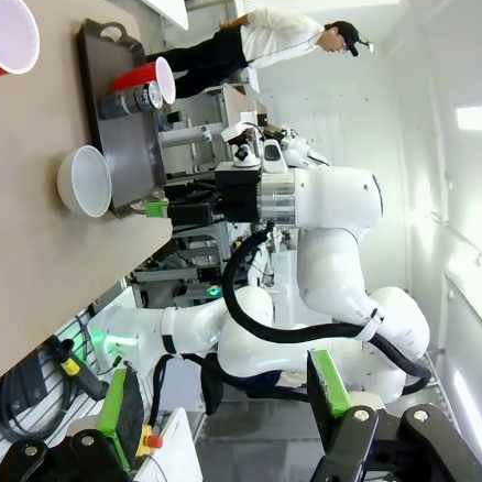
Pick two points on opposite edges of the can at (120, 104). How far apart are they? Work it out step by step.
True size: about 12.3 cm
Opposite edges: (99, 110), (160, 94)
Apparent size = sqrt((160 - 99)^2 + (110 - 94)^2) = 63 px
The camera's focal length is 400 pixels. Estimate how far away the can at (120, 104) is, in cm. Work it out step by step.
Distance = focal length * true size / apparent size = 400 * 12.3 / 63 = 78.1 cm
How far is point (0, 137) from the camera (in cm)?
54.3
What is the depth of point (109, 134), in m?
0.75
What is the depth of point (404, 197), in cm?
411.6
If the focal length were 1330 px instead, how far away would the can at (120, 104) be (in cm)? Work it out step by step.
Distance = focal length * true size / apparent size = 1330 * 12.3 / 63 = 259.7 cm
